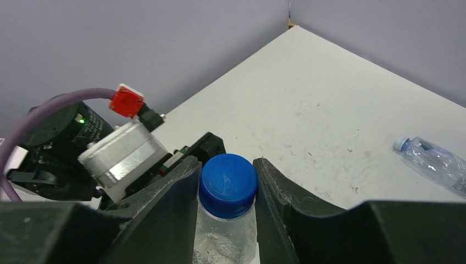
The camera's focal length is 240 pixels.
**Question:** Put a dot at the midpoint of the bottle at pixel (436, 163) and the blue cap at pixel (228, 174): is the bottle at pixel (436, 163) to the dot's left or right?
**Answer:** Right.

**Question:** Once the photo is flipped left to right, which side of the frame holds the bottle at pixel (436, 163), left or right?
**Answer:** Left.

**Question:** Pulled directly away from the camera, would the blue cap at pixel (228, 174) lead the way ahead of the bottle at pixel (436, 163)?
**Answer:** No.

